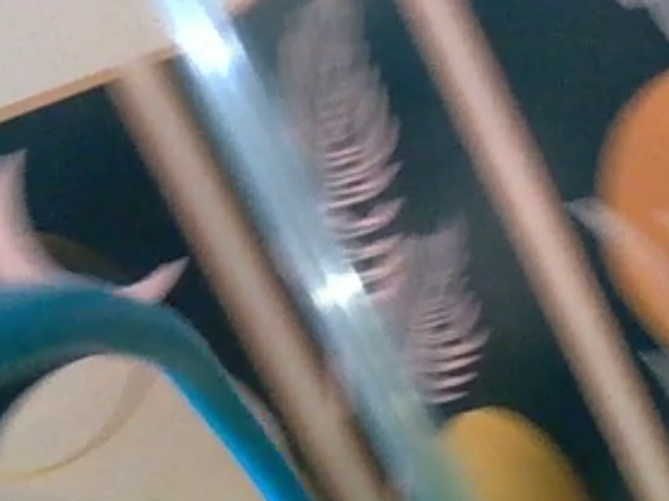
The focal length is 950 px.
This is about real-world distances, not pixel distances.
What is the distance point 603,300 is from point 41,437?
0.44 m

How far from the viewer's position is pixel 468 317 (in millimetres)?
787

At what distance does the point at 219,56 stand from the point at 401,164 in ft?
0.67

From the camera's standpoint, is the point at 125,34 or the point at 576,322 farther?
the point at 125,34

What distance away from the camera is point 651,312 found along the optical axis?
632 millimetres

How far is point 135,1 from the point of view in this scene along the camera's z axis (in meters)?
0.85

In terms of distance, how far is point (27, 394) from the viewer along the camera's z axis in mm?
753

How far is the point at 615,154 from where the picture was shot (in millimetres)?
597

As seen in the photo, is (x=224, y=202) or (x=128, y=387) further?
(x=224, y=202)

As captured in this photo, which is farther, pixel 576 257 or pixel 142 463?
pixel 142 463

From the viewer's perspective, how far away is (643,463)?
702mm

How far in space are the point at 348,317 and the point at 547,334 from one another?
22.2 centimetres

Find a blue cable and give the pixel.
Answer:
[10, 343]

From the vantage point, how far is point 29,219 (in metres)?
0.77

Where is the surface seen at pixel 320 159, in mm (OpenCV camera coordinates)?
(-11, -80, 845)

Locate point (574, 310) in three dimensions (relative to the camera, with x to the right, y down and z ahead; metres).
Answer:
(0.177, 0.044, 0.685)

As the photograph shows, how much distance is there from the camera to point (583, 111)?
23.68 inches

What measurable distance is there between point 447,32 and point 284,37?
190mm
